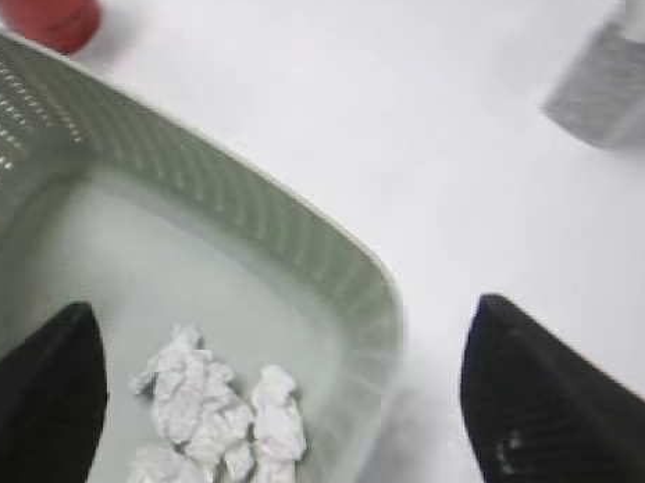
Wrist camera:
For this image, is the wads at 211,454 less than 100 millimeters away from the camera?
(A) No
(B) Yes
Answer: A
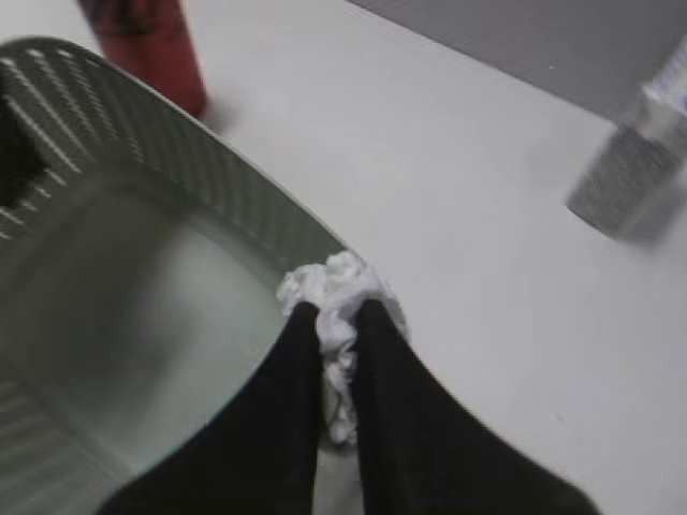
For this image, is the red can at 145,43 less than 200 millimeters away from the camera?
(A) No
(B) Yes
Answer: A
